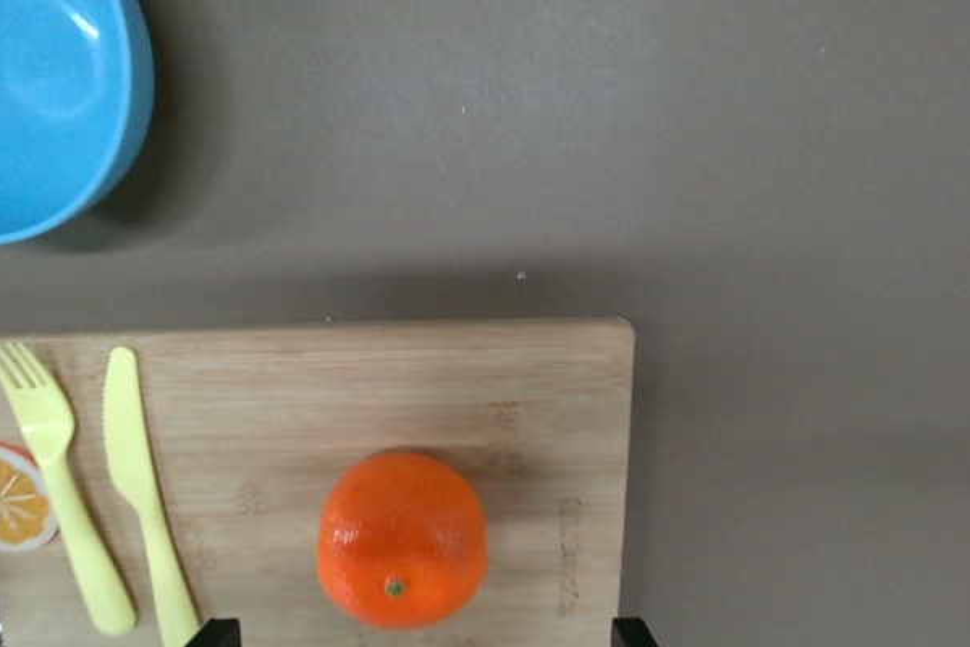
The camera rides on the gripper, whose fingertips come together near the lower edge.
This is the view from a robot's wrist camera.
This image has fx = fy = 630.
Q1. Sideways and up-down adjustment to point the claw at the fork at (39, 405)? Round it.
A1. 19 centimetres to the left, 5 centimetres up.

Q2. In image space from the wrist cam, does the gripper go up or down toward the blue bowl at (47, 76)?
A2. Up.

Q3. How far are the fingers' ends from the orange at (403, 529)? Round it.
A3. 8 centimetres.

